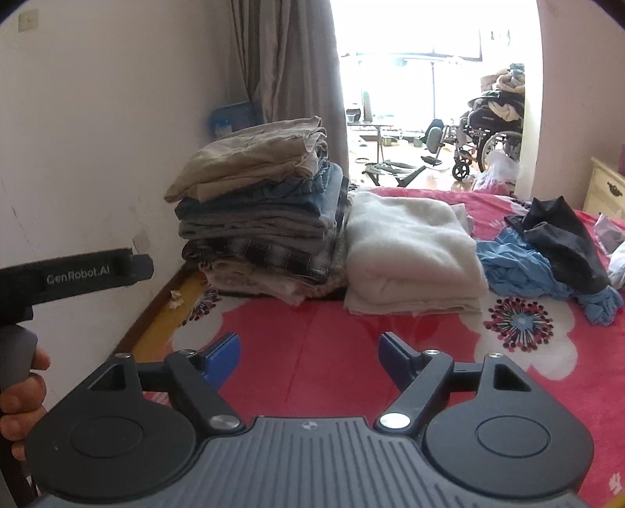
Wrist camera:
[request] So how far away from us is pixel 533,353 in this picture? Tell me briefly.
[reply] Looking through the camera, pixel 533,353 is about 0.326 m away.
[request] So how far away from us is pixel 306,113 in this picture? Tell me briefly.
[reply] Looking through the camera, pixel 306,113 is about 1.465 m away.
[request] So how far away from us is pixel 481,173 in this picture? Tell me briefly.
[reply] Looking through the camera, pixel 481,173 is about 1.703 m away.
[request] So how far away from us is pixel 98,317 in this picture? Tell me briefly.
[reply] Looking through the camera, pixel 98,317 is about 0.893 m away.
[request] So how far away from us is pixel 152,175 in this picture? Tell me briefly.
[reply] Looking through the camera, pixel 152,175 is about 1.114 m away.
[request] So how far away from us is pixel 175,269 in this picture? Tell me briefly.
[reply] Looking through the camera, pixel 175,269 is about 1.323 m away.
